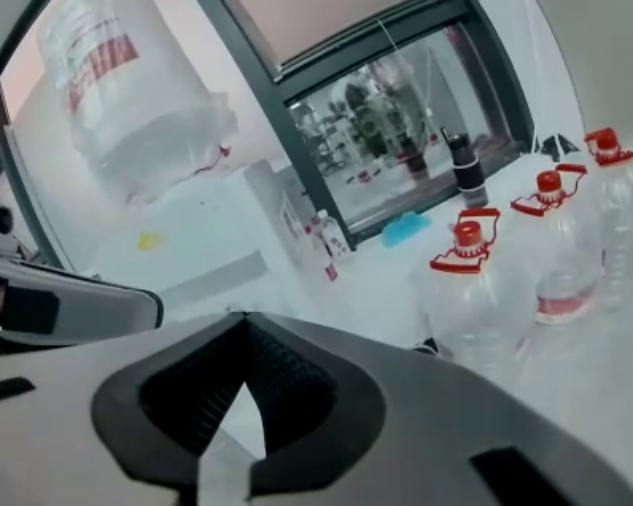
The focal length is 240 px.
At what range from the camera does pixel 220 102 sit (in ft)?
1.12

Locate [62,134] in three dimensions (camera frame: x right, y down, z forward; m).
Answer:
(-1.380, -0.597, 0.734)

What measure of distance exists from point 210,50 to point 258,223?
0.92 metres

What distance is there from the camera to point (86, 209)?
37.47 inches

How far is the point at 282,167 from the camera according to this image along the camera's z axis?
909 millimetres

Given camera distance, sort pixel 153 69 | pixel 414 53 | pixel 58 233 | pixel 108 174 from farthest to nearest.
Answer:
1. pixel 58 233
2. pixel 414 53
3. pixel 108 174
4. pixel 153 69

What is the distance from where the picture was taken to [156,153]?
28.6 cm

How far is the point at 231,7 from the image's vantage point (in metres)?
0.57

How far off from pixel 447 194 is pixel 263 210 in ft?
2.97

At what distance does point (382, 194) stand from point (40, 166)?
6.708 ft

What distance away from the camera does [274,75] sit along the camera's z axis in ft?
2.29

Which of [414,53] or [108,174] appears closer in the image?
[108,174]

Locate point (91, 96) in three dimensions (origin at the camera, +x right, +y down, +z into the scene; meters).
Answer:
(-0.328, -0.223, 0.202)

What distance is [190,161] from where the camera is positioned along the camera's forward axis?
31.9 centimetres

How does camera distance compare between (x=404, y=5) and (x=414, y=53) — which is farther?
(x=414, y=53)

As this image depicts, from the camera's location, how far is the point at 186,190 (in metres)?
0.27

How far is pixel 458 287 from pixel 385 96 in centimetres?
81.5

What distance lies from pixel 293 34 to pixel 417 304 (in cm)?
106.5

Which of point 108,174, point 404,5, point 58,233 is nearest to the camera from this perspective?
point 108,174

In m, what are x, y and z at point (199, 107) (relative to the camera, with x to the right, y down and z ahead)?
(-0.178, -0.228, 0.299)

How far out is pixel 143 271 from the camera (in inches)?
11.20

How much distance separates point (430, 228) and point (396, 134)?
452mm

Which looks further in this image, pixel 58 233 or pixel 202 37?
pixel 58 233
